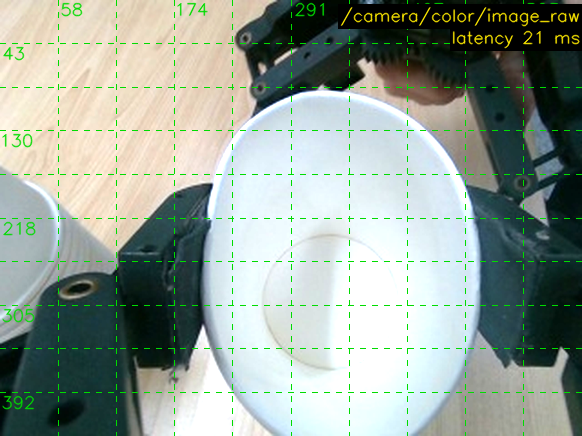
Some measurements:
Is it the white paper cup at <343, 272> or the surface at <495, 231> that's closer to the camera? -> The surface at <495, 231>
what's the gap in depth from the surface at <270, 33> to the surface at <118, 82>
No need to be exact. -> 19 centimetres
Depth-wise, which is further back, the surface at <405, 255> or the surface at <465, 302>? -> The surface at <405, 255>
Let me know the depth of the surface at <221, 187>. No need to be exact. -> 9 centimetres
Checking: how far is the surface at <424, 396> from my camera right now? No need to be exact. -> 8 centimetres
